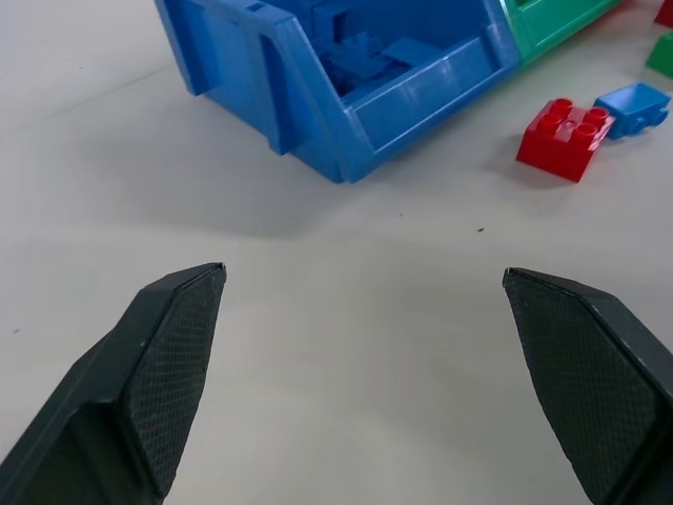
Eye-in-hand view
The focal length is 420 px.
1. Range to the point at (330, 178) (centimetres)? Return JSON.
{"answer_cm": 21.1}
2. Along the viewing direction, how far away is the point at (348, 67) (centimetres)? Return JSON.
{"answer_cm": 25.1}
3. What's the z-distance of the point at (315, 217) from the camera (centimetres)? Return JSON.
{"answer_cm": 19.9}
4. Is the point at (372, 72) more than 44 cm from where the picture was taken? Return JSON.
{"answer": false}
5. What's the distance from my viewpoint to the point at (573, 207) (centimetres)? Return JSON.
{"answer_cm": 19.1}
6. Quick check: how far is the point at (330, 178) from the point at (372, 72) (centimetres)? Return JSON.
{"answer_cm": 7.6}
7. What is the Euclidean distance between the point at (323, 37) and the point at (440, 112) (centimetres)? Return JSON.
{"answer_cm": 12.5}
8. What is the depth value of the point at (323, 37) (centimetres)? Return JSON.
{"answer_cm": 27.2}
